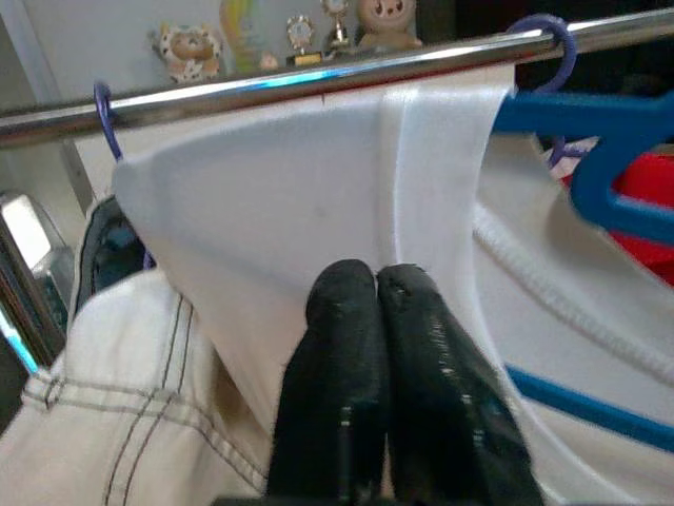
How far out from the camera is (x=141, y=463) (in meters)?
0.137

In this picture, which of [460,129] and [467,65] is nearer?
[460,129]

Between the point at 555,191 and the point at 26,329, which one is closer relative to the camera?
the point at 555,191

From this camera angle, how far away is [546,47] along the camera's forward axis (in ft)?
0.997

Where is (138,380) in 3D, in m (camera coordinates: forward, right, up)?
(0.152, -0.074, -0.045)

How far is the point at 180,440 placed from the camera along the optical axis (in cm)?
14.6

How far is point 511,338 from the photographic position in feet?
0.430

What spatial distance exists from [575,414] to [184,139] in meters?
0.156

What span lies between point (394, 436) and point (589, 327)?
0.310ft

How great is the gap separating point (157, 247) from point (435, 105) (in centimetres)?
11.3

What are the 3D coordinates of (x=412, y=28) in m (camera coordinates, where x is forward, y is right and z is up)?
(1.012, 0.168, 0.545)

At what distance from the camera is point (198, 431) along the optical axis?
0.151 m

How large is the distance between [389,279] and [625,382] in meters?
0.091

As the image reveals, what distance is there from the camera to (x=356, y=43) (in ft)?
3.422

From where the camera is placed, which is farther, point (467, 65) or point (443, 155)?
point (467, 65)

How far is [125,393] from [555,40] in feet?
1.111

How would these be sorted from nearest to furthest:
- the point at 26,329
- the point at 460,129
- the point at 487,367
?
1. the point at 487,367
2. the point at 460,129
3. the point at 26,329

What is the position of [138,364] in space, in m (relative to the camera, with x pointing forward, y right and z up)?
(0.156, -0.076, -0.040)

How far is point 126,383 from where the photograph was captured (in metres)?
0.152

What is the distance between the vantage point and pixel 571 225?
0.123m

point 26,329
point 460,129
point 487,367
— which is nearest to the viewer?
point 487,367

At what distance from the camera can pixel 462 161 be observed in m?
0.111

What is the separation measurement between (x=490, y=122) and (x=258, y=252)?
81mm
